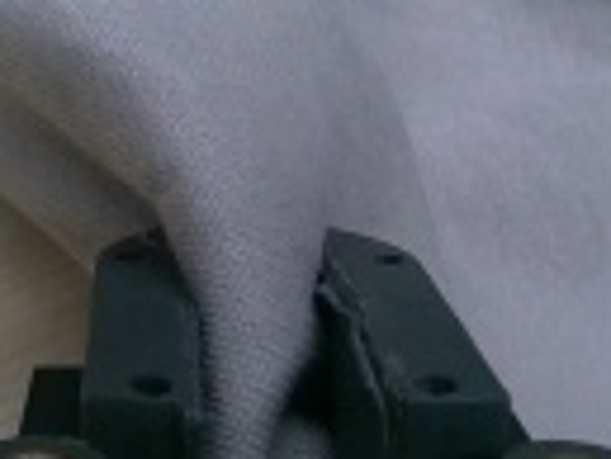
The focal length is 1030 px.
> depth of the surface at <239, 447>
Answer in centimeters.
8.7
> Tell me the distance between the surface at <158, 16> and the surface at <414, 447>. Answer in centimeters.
4.8
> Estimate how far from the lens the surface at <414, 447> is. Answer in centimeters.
7.8
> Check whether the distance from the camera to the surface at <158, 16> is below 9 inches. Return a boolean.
True
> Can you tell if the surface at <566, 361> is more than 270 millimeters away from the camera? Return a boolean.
False
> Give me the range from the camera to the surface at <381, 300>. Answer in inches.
3.7
